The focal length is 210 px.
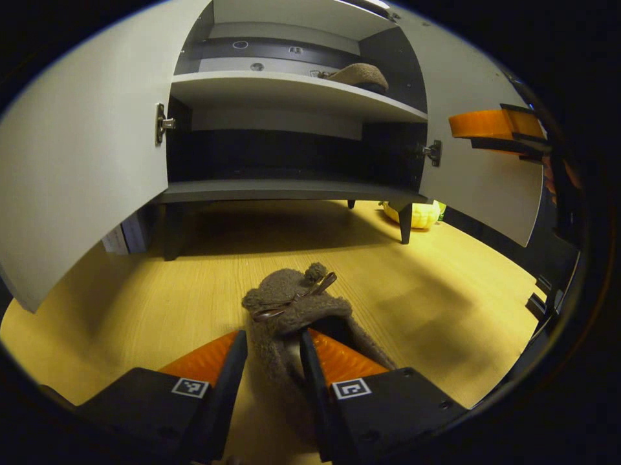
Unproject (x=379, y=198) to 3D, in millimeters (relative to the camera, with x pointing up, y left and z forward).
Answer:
(64, -117, 331)

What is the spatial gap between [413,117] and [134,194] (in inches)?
18.75

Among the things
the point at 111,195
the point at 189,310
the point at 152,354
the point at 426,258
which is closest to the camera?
the point at 111,195

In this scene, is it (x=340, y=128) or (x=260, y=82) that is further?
(x=340, y=128)

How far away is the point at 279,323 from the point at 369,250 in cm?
30.4

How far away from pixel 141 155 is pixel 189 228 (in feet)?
0.916

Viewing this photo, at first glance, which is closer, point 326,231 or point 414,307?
point 414,307

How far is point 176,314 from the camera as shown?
18.4cm

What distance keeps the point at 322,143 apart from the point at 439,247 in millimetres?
429

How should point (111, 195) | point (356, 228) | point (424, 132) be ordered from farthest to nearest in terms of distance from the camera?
point (356, 228) > point (424, 132) > point (111, 195)

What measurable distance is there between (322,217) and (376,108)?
331mm

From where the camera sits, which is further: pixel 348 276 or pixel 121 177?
pixel 348 276

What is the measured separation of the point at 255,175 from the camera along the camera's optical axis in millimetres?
345

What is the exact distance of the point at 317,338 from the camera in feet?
0.417

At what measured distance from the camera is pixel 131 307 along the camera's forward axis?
169 mm

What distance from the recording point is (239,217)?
1.559 feet

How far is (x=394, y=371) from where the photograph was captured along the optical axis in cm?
7.2

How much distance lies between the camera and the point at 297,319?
135 mm

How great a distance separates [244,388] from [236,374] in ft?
0.233

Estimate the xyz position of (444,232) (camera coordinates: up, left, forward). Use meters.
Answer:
(0.000, -0.436, 0.566)

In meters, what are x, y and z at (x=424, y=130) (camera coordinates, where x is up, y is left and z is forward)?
(0.234, -0.248, 0.332)

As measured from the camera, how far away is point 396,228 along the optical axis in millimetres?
537

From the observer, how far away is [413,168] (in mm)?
390
